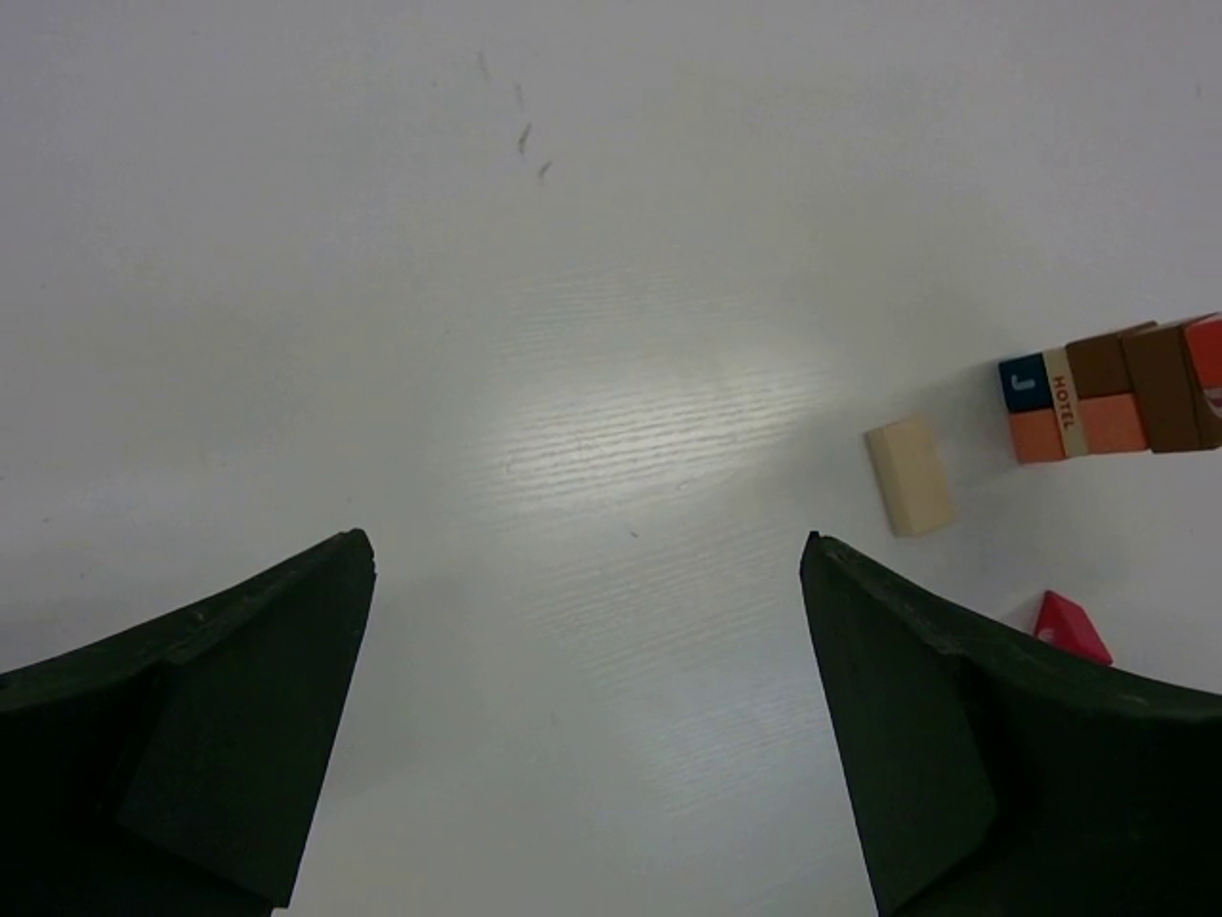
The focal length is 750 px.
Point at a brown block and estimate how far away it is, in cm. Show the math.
Pixel: (1096, 358)
Edges: (1110, 334), (1125, 393)
Size in pixels = sqrt((1125 - 1110)**2 + (393 - 334)**2) = 61 px
Real size ~ 3.1 cm
Distance from the camera = focal length * real size / size in pixels = 750 * 3.1 / 61 = 38.1 cm
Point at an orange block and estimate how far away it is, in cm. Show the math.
Pixel: (1110, 419)
Edges: (1108, 398), (1119, 451)
Size in pixels = sqrt((1119 - 1108)**2 + (451 - 398)**2) = 54 px
Real size ~ 2.7 cm
Distance from the camera = focal length * real size / size in pixels = 750 * 2.7 / 54 = 37.5 cm
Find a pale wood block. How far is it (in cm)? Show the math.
Pixel: (905, 457)
Edges: (895, 422), (928, 532)
Size in pixels = sqrt((928 - 895)**2 + (532 - 422)**2) = 115 px
Real size ~ 6.1 cm
Distance from the camera = focal length * real size / size in pixels = 750 * 6.1 / 115 = 39.8 cm
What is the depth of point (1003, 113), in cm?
45.1
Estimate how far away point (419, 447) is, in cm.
33.1
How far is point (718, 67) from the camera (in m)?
0.393
